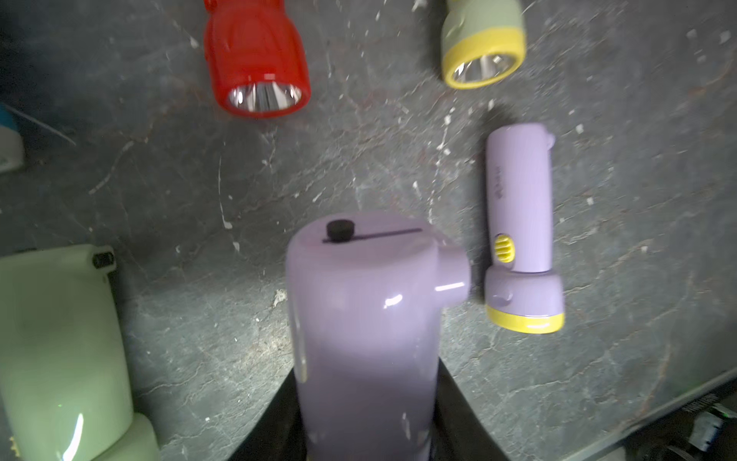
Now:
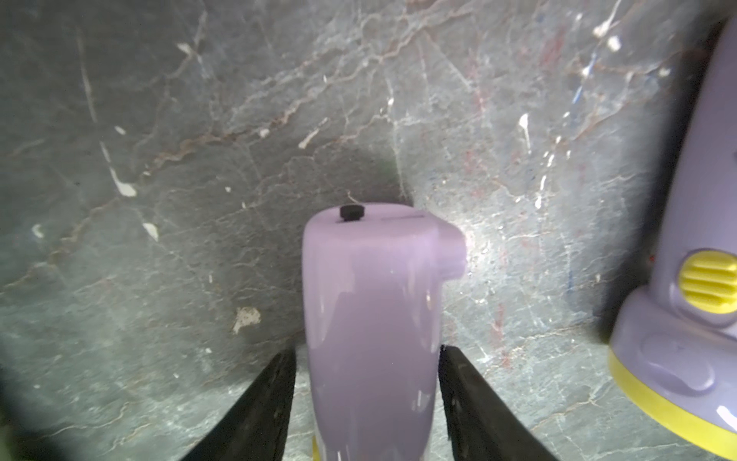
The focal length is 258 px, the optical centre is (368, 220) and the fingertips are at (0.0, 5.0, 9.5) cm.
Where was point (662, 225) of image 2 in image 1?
[489, 229]
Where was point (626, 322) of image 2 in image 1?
[486, 282]
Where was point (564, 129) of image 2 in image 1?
[434, 187]
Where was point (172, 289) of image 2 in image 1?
[242, 279]
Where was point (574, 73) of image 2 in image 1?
[433, 164]
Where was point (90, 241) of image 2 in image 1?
[203, 253]
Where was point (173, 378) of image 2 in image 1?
[234, 342]
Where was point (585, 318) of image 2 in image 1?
[472, 287]
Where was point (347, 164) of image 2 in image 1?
[336, 208]
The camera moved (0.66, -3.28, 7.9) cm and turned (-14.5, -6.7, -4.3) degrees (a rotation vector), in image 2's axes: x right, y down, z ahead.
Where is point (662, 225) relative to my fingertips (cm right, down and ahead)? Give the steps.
Same point in image 1: (489, 229)
Lens distortion: small
Without the rotation = (489, 229) rotated by (14.5, 6.7, 4.3) degrees = (533, 172)
Parallax in x = 533 − 662 = -129 px
Pixels from centre = 533 − 368 = 165 px
Depth = (focal length × move right − pixels from centre × move ahead) / parallax = (258 × 0.66 − 165 × 7.9) / (-129) = (170.28 − 1303.5) / (-129) = -1133.22 / (-129) = 8.8 cm
Right of the camera = (x − centre x) × depth / focal length = (662 − 368) × 8.8 / 258 = 10.0 cm
Down from the camera = (y − centre y) × depth / focal length = (225 − 220) × 8.8 / 258 = 0.2 cm
Offset = (right, down, depth) − fingertips = (10.0, 0.2, 8.8) − (0.0, 5.0, 9.5) = (10.0, -4.8, -0.7) cm
If I closed now, would that point be between the fingertips? no
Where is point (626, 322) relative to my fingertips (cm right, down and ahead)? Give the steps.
Same point in image 1: (486, 282)
Lens distortion: small
Without the rotation = (486, 282) rotated by (14.5, 6.7, 4.3) degrees = (517, 227)
Parallax in x = 517 − 626 = -109 px
Pixels from centre = 517 − 368 = 149 px
Depth = (focal length × move right − pixels from centre × move ahead) / parallax = (258 × 0.66 − 149 × 7.9) / (-109) = (170.28 − 1177.1) / (-109) = -1006.82 / (-109) = 9.2 cm
Right of the camera ≈ 9.2 cm
Down from the camera ≈ 3.5 cm
Offset = (right, down, depth) − fingertips = (9.2, 3.5, 9.2) − (0.0, 5.0, 9.5) = (9.2, -1.5, -0.3) cm
If I closed now, would that point be between the fingertips? no
